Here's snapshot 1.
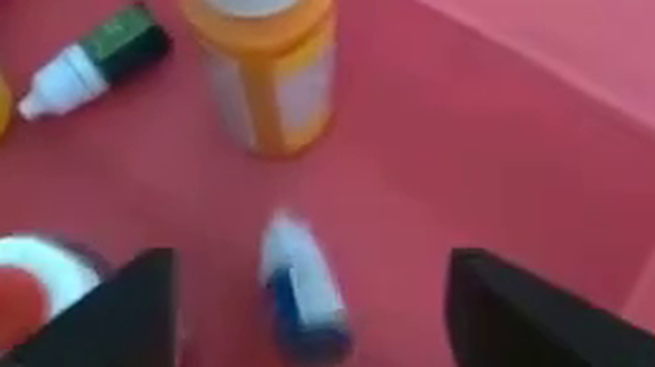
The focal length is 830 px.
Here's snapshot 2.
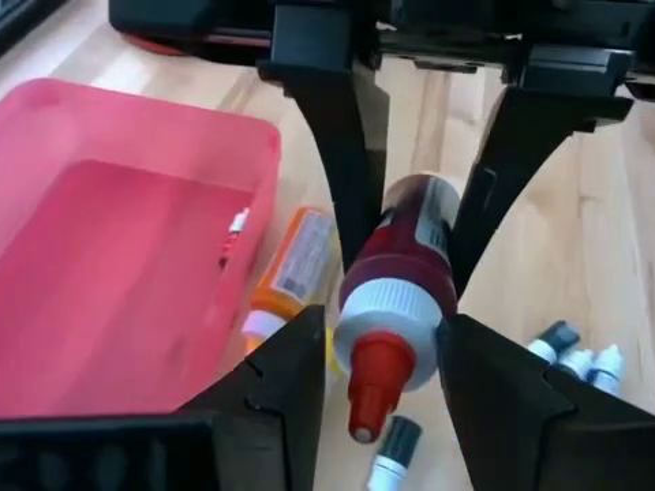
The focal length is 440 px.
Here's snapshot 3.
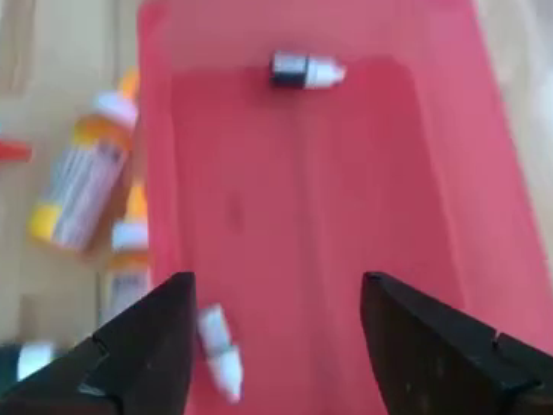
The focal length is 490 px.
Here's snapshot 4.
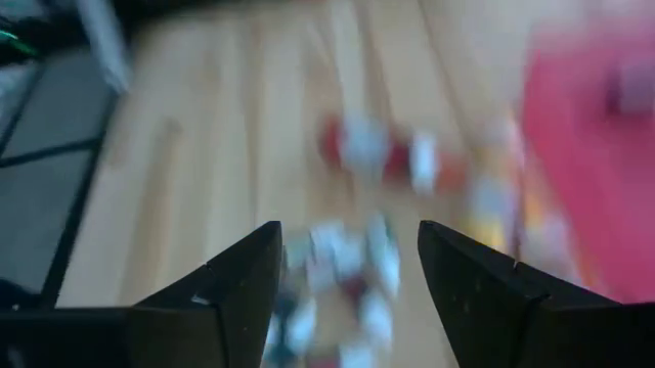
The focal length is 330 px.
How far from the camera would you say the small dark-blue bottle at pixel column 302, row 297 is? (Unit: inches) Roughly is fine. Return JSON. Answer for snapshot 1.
{"result_in": 9}
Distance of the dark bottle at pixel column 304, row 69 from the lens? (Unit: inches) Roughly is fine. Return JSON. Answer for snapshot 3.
{"result_in": 12}
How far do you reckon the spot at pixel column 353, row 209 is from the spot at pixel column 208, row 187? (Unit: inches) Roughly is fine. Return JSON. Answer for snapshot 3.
{"result_in": 4}
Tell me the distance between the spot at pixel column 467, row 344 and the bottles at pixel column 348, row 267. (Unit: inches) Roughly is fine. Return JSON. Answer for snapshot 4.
{"result_in": 6}
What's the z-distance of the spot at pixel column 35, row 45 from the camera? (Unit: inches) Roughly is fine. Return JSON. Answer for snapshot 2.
{"result_in": 17}
